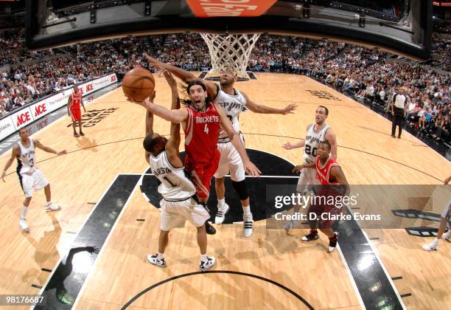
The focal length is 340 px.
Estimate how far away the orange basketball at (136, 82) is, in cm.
310.5
